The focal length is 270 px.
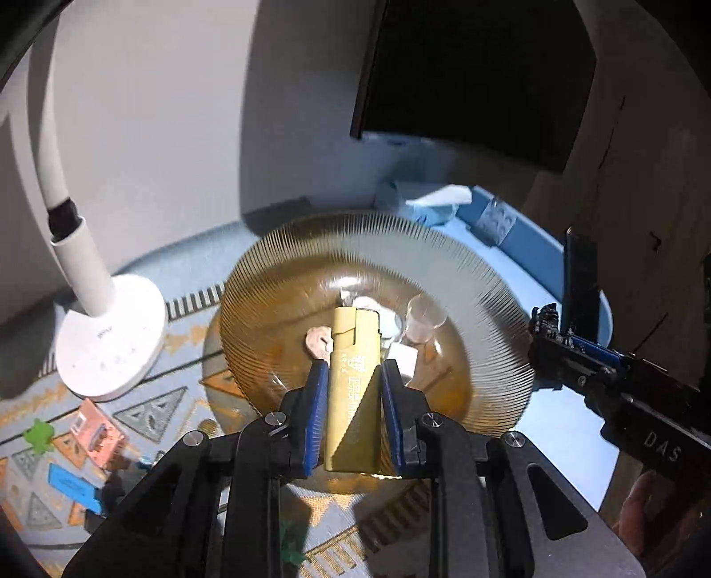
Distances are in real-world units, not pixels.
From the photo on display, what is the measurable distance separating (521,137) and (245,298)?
1.820ft

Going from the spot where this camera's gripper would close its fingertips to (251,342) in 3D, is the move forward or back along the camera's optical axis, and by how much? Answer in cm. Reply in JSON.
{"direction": "forward", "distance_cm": 7.5}

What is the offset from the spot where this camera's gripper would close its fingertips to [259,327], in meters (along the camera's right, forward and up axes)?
(-0.080, 0.094, 0.009)

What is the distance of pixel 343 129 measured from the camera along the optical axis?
327 mm

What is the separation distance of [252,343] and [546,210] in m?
1.491

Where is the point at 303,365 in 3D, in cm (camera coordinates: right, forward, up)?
(-4.4, 23.7, -6.1)

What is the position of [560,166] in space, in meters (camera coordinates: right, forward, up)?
(0.697, 0.640, 0.436)

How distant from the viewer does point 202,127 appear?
0.725ft

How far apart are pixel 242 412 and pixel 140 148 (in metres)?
0.282

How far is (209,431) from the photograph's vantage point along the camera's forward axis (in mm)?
177

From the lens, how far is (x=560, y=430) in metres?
0.219

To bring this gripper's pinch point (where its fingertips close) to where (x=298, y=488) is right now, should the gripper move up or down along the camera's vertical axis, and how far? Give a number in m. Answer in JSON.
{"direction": "down", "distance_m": 0.106}

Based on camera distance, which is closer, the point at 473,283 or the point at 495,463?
the point at 495,463

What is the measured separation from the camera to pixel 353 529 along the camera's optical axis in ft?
0.475

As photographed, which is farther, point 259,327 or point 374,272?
point 374,272

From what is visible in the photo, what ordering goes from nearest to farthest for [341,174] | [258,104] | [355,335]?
1. [355,335]
2. [258,104]
3. [341,174]

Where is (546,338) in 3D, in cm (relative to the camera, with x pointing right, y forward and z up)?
(10.3, 11.7, -2.2)

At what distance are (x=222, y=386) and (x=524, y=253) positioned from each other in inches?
19.90

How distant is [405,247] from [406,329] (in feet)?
0.352

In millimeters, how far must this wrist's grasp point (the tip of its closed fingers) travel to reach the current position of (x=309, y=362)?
119

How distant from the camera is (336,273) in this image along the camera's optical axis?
0.995ft

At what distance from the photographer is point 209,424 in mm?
181

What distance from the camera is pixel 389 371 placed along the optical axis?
10.7 cm

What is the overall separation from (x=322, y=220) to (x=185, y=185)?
0.561 feet

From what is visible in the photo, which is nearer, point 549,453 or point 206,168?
point 549,453

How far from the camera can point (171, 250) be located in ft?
0.953

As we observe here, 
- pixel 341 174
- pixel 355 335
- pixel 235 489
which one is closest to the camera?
pixel 235 489
